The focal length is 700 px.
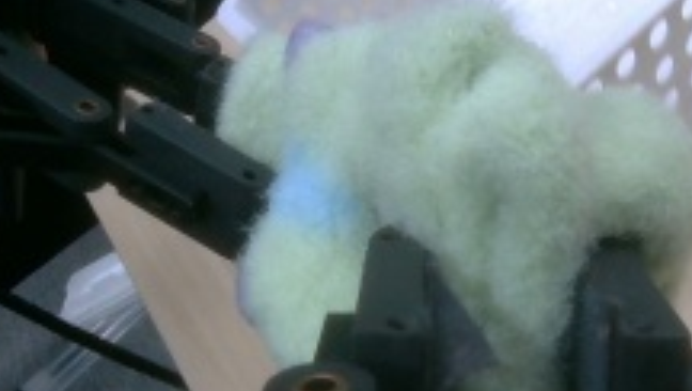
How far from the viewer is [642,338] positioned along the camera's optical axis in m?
0.07

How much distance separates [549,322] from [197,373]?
264 mm

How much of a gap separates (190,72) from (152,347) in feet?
3.92

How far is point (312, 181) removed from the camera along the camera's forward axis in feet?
0.35

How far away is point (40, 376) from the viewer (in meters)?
1.47

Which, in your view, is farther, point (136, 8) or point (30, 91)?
point (136, 8)

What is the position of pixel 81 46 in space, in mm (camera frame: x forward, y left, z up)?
(196, 69, 39)

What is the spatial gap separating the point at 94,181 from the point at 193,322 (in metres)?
0.20

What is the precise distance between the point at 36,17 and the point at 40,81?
52 millimetres

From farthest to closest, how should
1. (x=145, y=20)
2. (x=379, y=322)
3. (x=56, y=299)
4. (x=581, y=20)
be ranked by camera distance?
1. (x=56, y=299)
2. (x=581, y=20)
3. (x=145, y=20)
4. (x=379, y=322)

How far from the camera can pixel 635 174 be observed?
3.29 inches

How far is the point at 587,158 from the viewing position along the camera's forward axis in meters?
0.08

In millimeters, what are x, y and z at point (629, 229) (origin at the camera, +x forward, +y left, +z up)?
(85, -36, -4)

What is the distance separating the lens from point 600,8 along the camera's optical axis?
341mm

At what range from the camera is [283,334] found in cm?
10.3

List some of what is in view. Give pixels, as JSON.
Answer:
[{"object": "green cloth", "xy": [469, 165]}]

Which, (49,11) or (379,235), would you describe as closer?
(379,235)

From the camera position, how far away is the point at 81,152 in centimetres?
15.1
